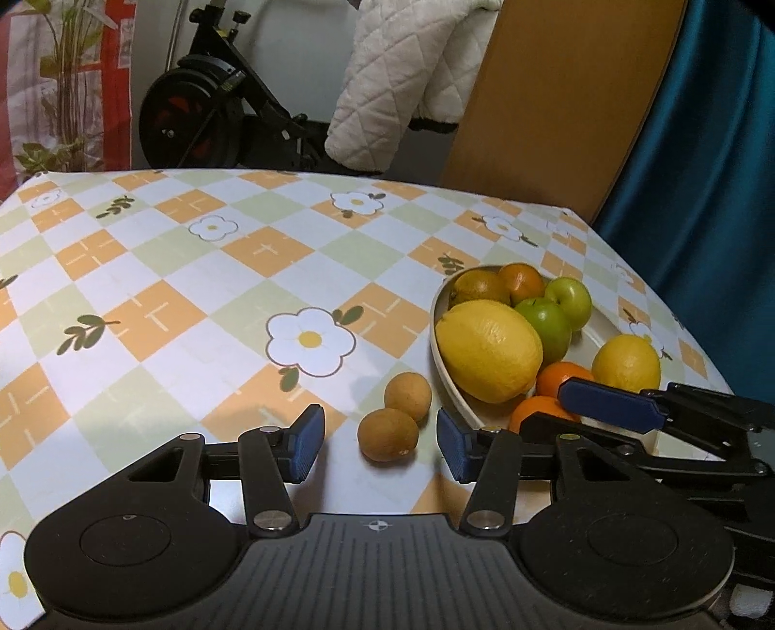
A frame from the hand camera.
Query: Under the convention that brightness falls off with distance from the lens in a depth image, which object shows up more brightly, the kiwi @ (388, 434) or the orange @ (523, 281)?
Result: The kiwi
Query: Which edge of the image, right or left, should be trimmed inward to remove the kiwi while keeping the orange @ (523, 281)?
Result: Left
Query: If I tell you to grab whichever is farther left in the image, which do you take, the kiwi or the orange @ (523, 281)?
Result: The kiwi
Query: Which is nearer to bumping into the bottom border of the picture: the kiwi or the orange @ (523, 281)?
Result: The kiwi
